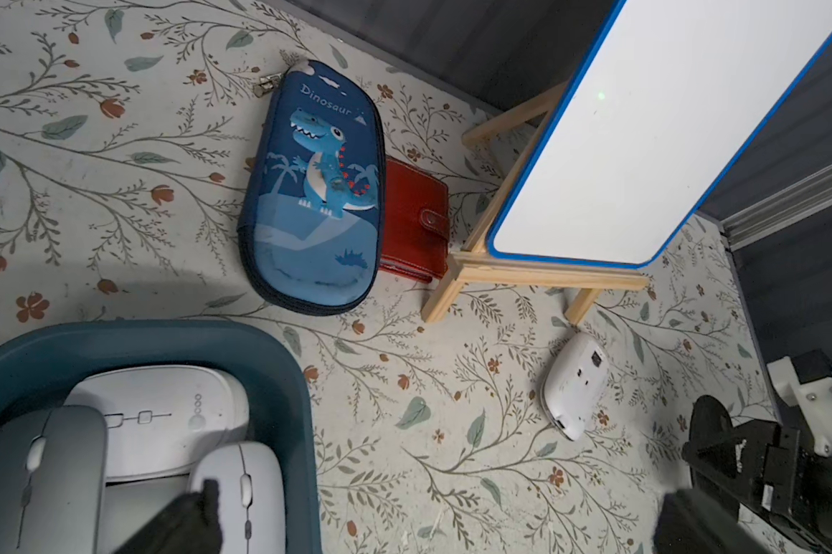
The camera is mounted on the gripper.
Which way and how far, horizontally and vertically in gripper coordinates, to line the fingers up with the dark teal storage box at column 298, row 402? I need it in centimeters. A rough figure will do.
You'd move 8 cm left and 12 cm down.
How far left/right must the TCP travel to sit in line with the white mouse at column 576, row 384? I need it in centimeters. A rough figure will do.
Around 14 cm right.
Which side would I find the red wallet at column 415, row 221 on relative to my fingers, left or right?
Pretty sure it's left.
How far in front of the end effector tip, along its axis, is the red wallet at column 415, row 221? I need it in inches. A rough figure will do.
Roughly 13 in ahead of the tips.
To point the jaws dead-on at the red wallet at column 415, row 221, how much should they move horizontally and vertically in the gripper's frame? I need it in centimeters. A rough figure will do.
Shift 1 cm left and 10 cm down.
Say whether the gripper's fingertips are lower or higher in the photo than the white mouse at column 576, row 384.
The gripper's fingertips are lower in the photo.
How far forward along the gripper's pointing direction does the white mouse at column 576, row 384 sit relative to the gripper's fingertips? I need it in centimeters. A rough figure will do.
Still 28 cm.
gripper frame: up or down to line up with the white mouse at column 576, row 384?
It's down.
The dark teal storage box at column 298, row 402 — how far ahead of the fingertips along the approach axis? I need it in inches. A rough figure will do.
It's 6 in.
